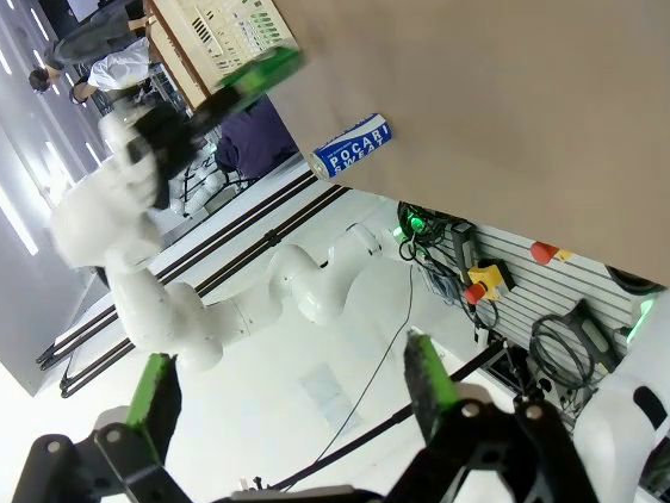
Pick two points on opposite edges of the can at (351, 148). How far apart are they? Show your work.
Physical span ~ 4.9 cm
Endpoints: (342, 134), (359, 160)
Span in pixels = sqrt((359 - 342)**2 + (160 - 134)**2) = 31 px
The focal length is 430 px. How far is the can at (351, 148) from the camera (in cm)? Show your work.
Depth = focal length * physical span / span in pixels = 430 * 4.9 / 31 = 68.0 cm
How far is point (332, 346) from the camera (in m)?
1.456
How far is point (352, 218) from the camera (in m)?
1.743
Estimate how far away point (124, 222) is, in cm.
52.3
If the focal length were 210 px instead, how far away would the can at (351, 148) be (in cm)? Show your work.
Depth = focal length * physical span / span in pixels = 210 * 4.9 / 31 = 33.2 cm
